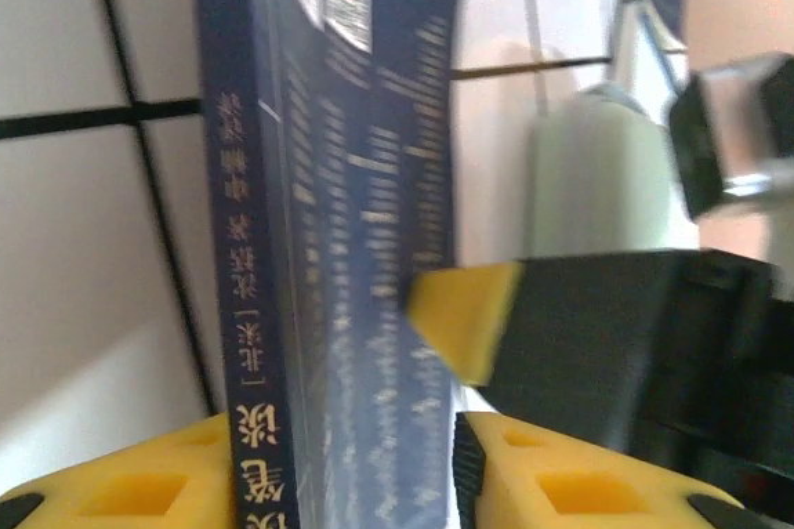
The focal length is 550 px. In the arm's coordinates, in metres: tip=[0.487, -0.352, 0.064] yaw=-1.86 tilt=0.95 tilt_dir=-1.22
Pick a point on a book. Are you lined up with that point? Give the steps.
Book: pixel (368, 130)
Spot straight below the gripper: (202, 391)
Error right in the picture ≈ 0.037 m
Error up in the picture ≈ 0.065 m
Picture right, in the arm's axes = (cos(yaw), sin(yaw)) = (cos(-1.86), sin(-1.86)) = (-0.285, -0.958)
Picture up, in the arm's axes = (-sin(yaw), cos(yaw)) = (0.958, -0.285)
Move = error right × picture right + error up × picture up = 0.037 × (-0.285, -0.958) + 0.065 × (0.958, -0.285) = (0.052, -0.054) m
Target = tip + move = (0.487, -0.352) + (0.052, -0.054) = (0.539, -0.406) m
Length of the move = √(0.052² + (-0.054)²) = 0.075 m
Lined up (within 0.02 m)? 0.075 ≥ 0.02, so no
